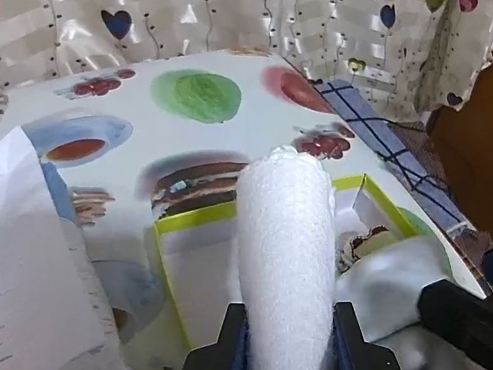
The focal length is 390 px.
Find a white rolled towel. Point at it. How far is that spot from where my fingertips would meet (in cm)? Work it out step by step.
Where the fingertips would meet: at (287, 316), depth ~ 13.1 cm
White rolled towel: at (286, 277), depth ~ 11.0 cm
Forward = object depth - fingertip depth = 11.0 - 13.1 = -2.1 cm
Right of the fingertips ~ 0.0 cm
Down from the fingertips ~ -1.7 cm
Total distance = sqrt(forward**2 + right**2 + down**2) = sqrt((-2.1)**2 + 0.0**2 + (-1.7)**2) = 2.7 cm
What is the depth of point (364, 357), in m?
0.09
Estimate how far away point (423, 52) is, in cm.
78.9
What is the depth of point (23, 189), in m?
0.15
